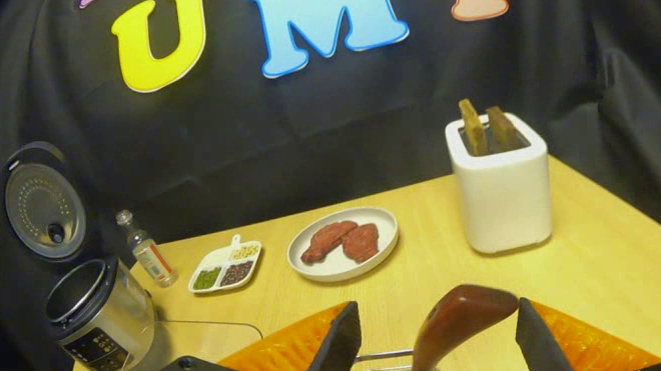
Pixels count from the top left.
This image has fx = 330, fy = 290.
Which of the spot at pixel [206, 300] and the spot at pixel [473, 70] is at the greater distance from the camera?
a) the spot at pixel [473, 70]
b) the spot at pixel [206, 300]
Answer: a
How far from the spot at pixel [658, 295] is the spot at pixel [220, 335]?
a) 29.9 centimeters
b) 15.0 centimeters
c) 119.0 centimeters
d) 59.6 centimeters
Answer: d
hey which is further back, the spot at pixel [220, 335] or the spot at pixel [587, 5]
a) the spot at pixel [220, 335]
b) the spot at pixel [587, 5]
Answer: b
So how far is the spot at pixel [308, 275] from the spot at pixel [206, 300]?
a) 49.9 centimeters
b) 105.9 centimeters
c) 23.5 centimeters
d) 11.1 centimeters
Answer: c
